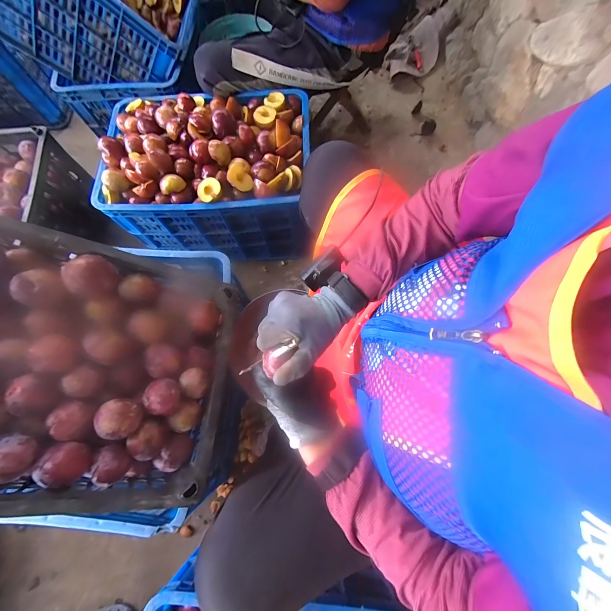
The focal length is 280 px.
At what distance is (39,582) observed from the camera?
725 millimetres

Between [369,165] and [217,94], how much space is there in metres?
0.58

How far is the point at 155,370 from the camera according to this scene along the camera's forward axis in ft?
1.49

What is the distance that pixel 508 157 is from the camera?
23.6cm

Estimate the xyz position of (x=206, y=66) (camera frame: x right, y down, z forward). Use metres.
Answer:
(-0.255, -0.617, 0.712)

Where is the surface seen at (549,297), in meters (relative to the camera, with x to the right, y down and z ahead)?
(0.122, -0.004, 0.138)

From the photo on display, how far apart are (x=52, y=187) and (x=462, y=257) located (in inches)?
41.54

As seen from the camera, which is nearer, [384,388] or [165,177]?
[384,388]

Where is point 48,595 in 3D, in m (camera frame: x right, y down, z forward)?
(-0.670, 0.755, 0.717)

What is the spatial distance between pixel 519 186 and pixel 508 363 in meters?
0.15

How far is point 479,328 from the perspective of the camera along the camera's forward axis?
0.20m

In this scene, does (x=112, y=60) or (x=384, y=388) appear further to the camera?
(x=112, y=60)

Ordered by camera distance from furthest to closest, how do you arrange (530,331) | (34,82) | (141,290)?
(34,82), (141,290), (530,331)

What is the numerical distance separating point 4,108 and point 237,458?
61.90 inches

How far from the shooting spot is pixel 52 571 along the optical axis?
76.0 cm

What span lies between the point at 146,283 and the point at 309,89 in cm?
77.2

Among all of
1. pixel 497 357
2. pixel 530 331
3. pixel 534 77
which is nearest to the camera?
pixel 530 331

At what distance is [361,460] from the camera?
0.31 m

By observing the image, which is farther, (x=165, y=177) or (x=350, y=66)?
(x=350, y=66)

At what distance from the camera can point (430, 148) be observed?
1.02 metres

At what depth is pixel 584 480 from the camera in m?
0.13

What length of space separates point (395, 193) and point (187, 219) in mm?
530

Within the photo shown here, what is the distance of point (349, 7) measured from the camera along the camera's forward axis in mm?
672
